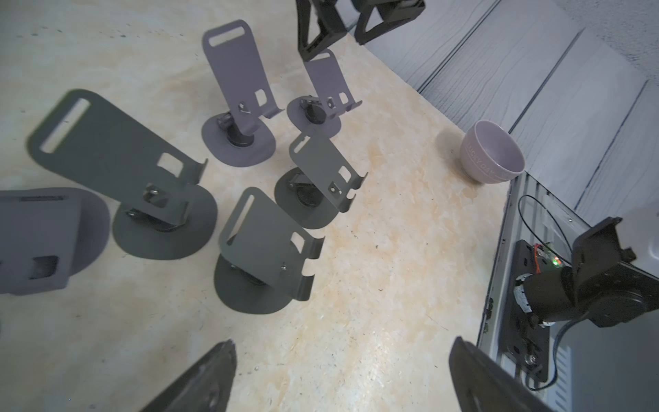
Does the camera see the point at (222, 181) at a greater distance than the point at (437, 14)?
nope
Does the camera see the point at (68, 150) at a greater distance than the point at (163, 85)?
nope
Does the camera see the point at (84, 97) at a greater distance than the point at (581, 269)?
nope
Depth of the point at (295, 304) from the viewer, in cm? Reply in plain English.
That's 23.4 centimeters.
